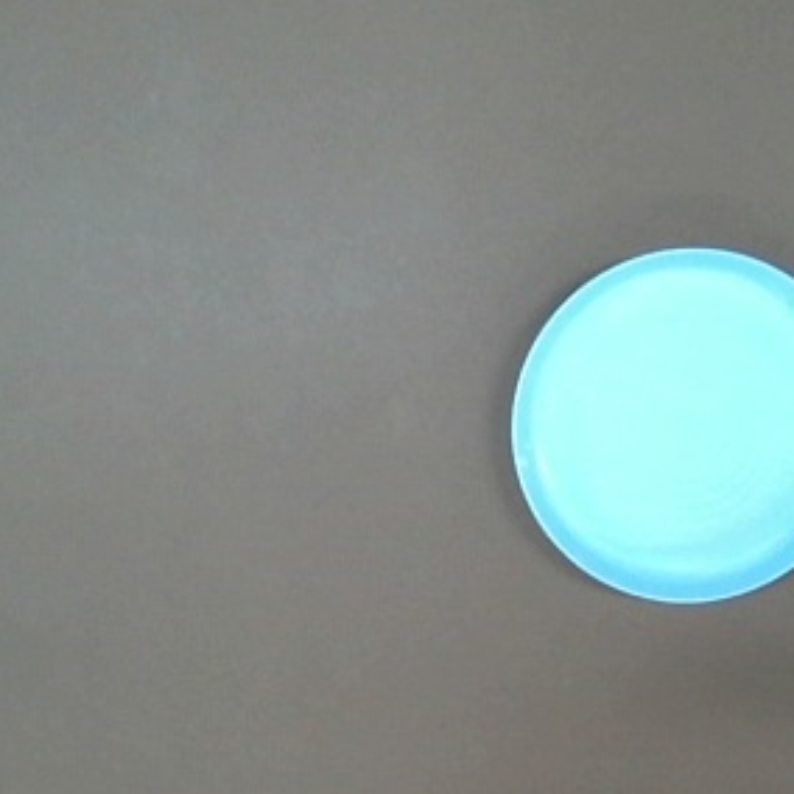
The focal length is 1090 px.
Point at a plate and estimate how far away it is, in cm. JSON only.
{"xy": [691, 398], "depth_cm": 57.9}
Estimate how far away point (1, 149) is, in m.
0.586
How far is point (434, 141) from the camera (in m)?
0.570
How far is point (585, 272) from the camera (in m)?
0.577
